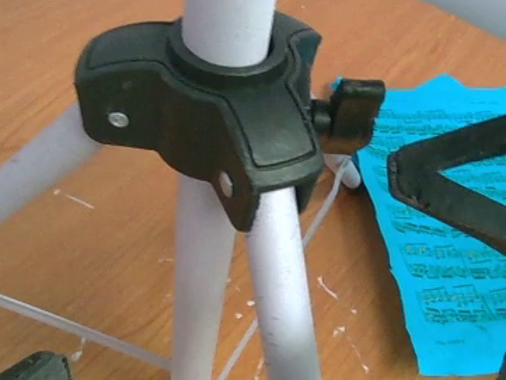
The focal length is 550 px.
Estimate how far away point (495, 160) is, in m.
0.498
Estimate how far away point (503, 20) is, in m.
0.672
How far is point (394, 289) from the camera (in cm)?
39.4
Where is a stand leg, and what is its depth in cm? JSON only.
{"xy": [274, 239], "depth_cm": 12.0}
